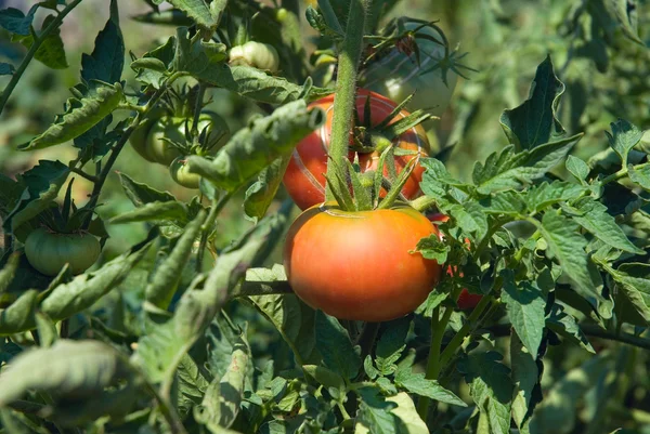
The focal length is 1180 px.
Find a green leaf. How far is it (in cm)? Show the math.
Position in the image: (258, 146)
Endpoints: (206, 178), (320, 109)
Span in pixels = √((320 − 206)² + (178 − 109)²) = 133 px
Actual span ≈ 6.4 cm
Distance = focal length × actual span / span in pixels = 1180 × 6.4 / 133 = 56.8 cm
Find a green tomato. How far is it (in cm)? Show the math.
Position in the image: (412, 76)
Endpoints: (367, 67), (455, 83)
Span in pixels = √((455 − 367)² + (83 − 67)²) = 89 px
Actual span ≈ 6.1 cm
Distance = focal length × actual span / span in pixels = 1180 × 6.1 / 89 = 80.9 cm
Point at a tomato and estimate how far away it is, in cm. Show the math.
Position in the image: (360, 262)
Endpoints: (284, 253), (440, 271)
Span in pixels = √((440 − 284)² + (271 − 253)²) = 157 px
Actual span ≈ 8.7 cm
Distance = focal length × actual span / span in pixels = 1180 × 8.7 / 157 = 65.4 cm
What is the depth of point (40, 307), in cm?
59.9
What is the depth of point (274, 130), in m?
0.569
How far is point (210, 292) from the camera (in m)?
0.550
